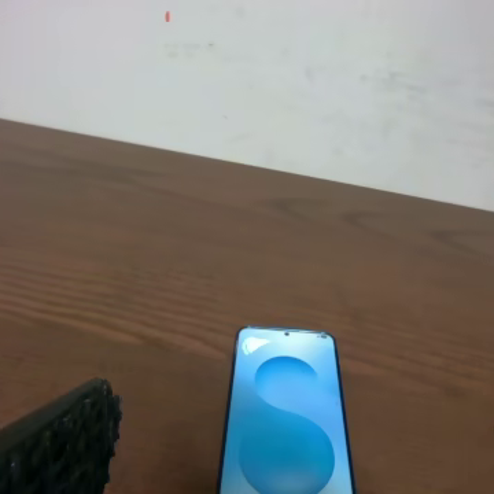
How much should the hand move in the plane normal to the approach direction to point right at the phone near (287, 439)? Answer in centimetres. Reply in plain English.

The alignment correction needed for the phone near (287, 439) in the end effector's frame is 1.5 cm to the left and 14.9 cm down.

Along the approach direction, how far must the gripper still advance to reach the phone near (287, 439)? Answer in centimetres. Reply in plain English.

The fingertips would draw level with the phone near (287, 439) after a forward move of 11.8 cm.

